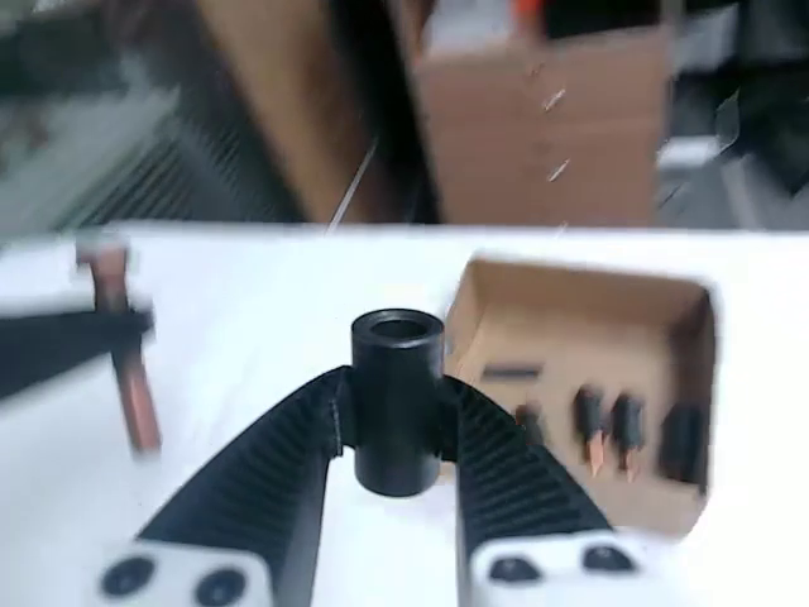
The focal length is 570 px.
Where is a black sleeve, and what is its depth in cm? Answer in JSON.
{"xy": [398, 381], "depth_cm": 12.7}
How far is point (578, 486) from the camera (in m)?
0.10
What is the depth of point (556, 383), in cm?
47.2
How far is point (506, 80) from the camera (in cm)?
140.7
